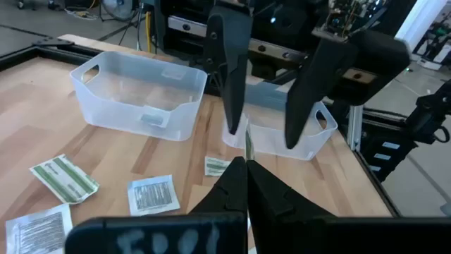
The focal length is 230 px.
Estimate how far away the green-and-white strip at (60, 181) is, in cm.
26.4
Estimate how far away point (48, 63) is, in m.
0.50
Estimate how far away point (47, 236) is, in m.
0.22
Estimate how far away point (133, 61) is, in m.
0.45
